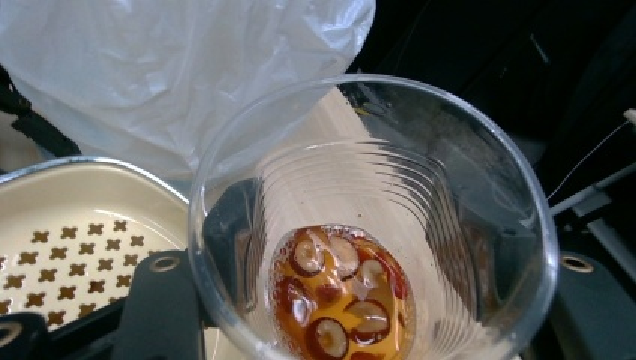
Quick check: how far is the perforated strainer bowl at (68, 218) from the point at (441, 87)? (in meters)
1.64

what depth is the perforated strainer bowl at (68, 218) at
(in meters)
0.17

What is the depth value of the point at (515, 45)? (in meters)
1.34

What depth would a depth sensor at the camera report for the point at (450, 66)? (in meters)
1.50

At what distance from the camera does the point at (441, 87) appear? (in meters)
1.56

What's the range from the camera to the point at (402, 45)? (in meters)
1.61

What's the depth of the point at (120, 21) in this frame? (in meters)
0.15

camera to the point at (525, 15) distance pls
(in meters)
1.27

